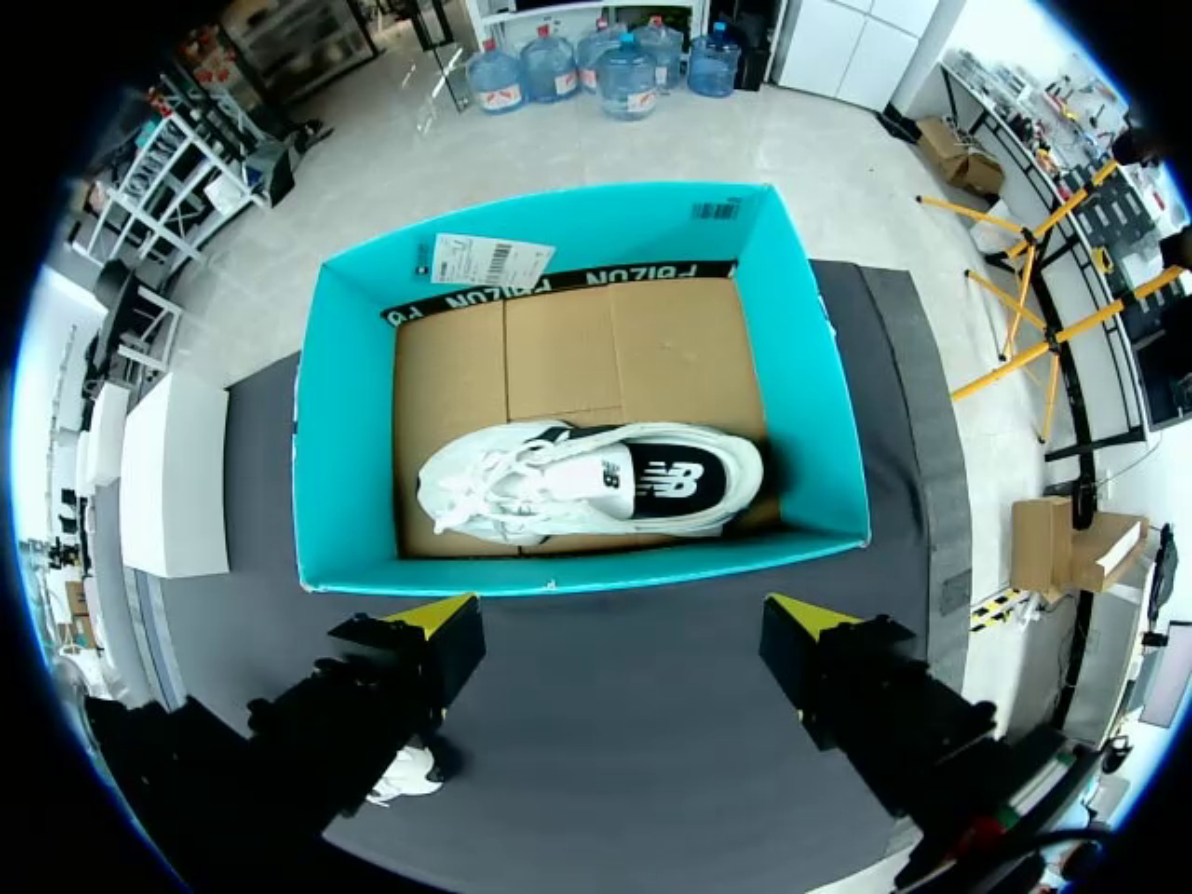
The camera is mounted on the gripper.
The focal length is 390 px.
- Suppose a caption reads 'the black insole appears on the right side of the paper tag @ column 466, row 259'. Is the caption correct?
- Yes.
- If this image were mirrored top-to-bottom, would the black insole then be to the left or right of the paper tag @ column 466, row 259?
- Right.
